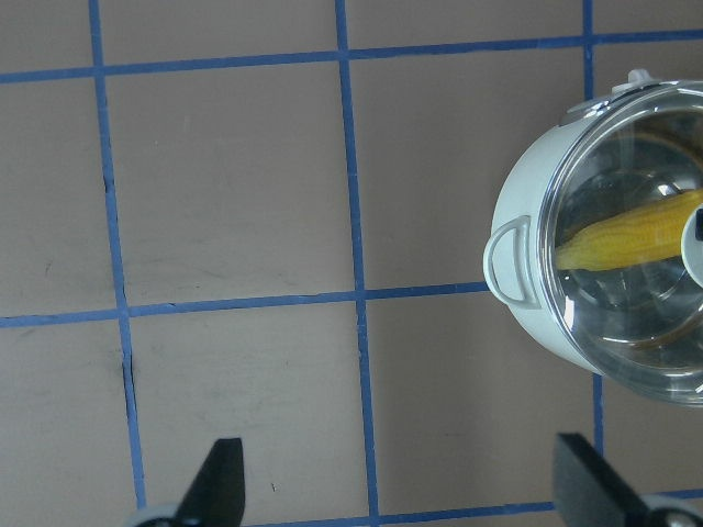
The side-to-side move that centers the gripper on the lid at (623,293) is 0.236m right.
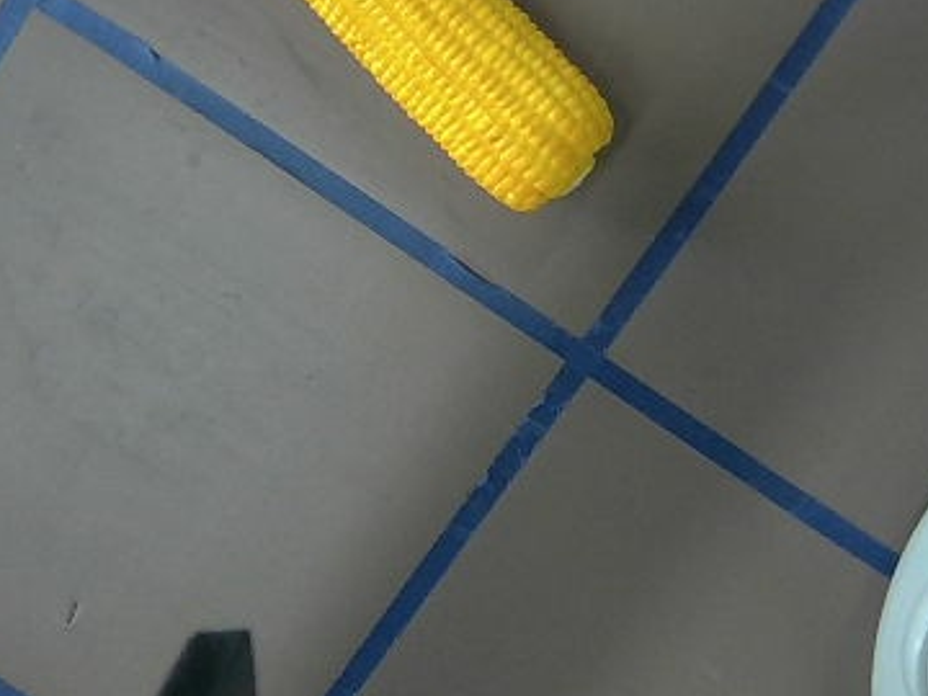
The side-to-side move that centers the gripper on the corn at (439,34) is 0.037m left.
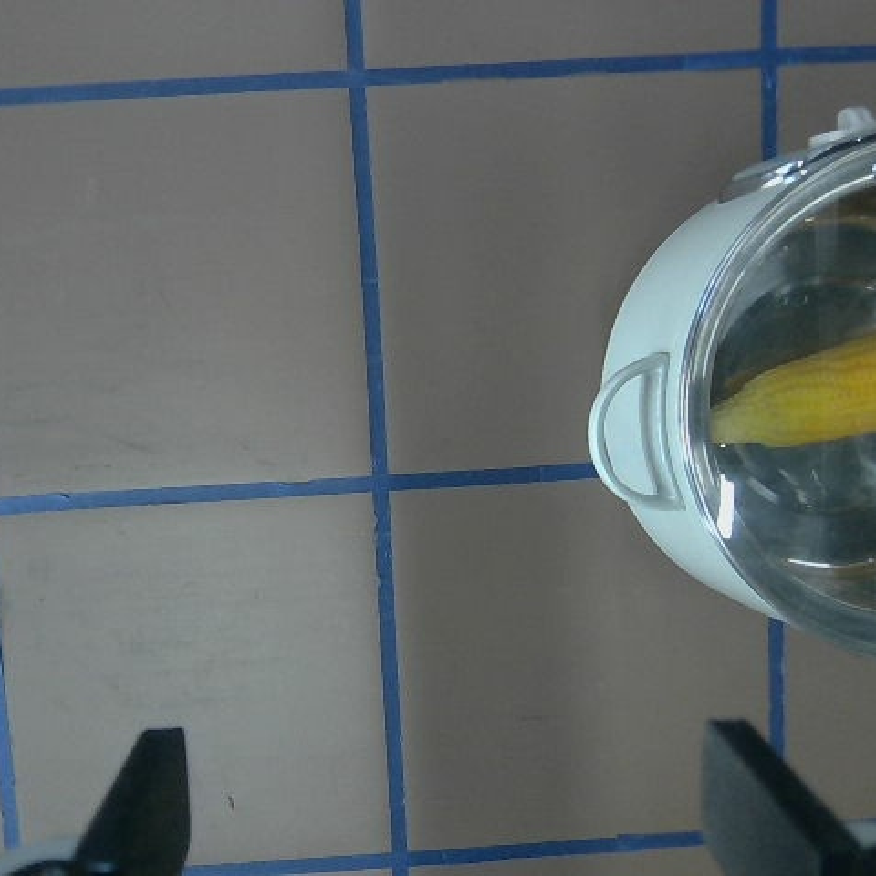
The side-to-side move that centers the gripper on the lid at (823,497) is 0.235m right.
